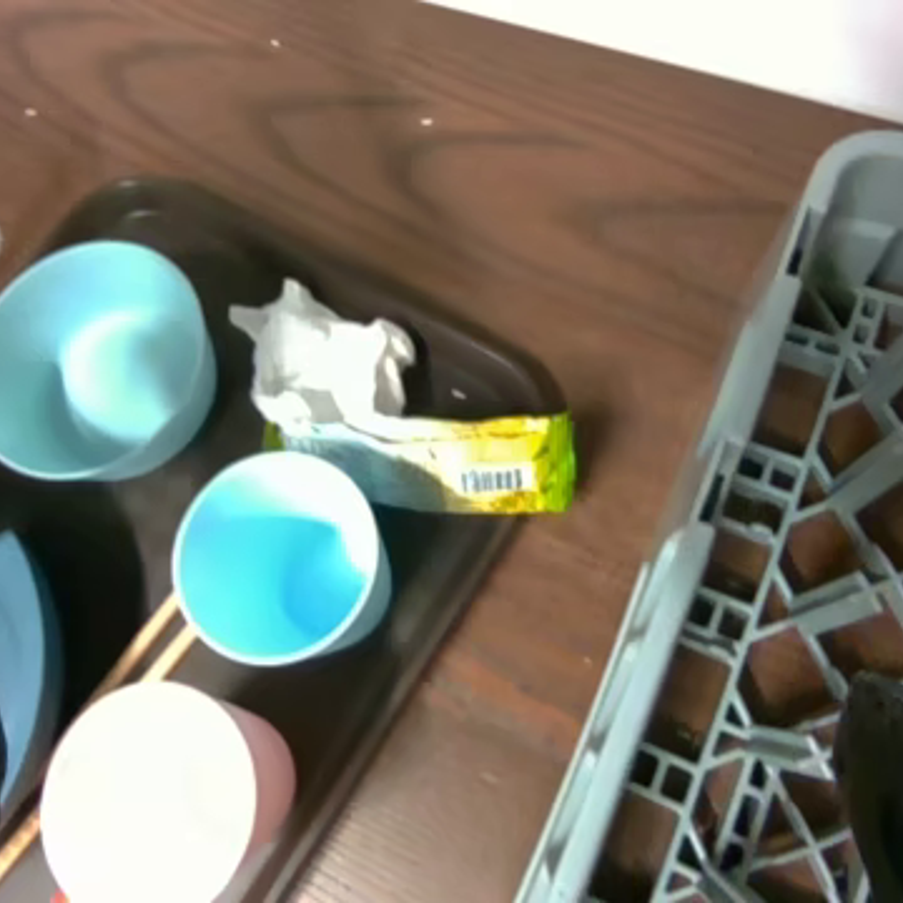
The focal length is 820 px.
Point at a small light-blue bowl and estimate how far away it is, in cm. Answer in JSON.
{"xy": [89, 372], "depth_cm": 42.8}
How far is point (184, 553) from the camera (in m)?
0.299
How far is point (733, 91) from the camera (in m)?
0.427
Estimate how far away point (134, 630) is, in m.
0.380
